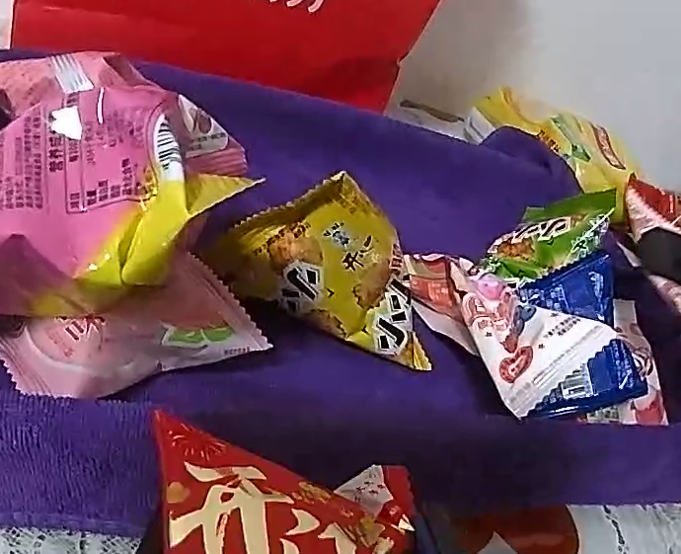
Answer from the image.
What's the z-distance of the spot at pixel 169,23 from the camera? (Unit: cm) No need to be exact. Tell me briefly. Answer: Close to 29 cm.
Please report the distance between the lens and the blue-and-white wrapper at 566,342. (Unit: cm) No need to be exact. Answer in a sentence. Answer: I'd estimate 17 cm.
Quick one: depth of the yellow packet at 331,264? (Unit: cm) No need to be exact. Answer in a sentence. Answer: It's about 19 cm away.
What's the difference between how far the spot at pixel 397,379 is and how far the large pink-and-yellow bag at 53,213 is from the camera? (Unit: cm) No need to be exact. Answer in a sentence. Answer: It's 9 cm deeper.
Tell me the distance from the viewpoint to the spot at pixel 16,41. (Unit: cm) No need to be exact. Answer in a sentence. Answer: The camera is 28 cm from the spot at pixel 16,41.
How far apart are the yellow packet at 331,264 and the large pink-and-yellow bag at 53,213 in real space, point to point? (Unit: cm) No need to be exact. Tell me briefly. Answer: approx 9 cm
